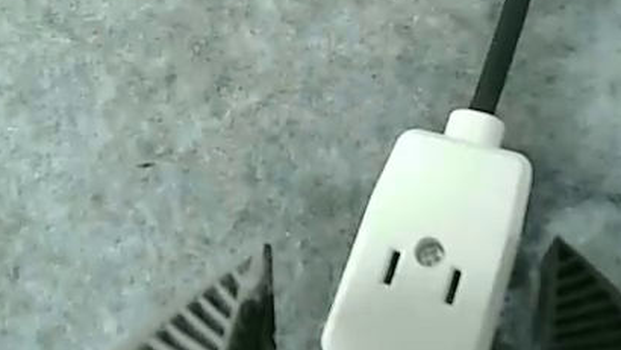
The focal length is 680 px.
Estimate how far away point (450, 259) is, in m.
0.125
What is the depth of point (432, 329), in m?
0.123
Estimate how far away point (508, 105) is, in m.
0.152
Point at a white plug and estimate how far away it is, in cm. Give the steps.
Pixel: (412, 320)
Endpoints: (361, 223), (509, 273)
Apparent size = √((509 − 361)² + (273 − 223)²) = 156 px
Actual size ≈ 2.9 cm
Depth = focal length × actual size ÷ apparent size = 680 × 2.9 ÷ 156 = 12.6 cm
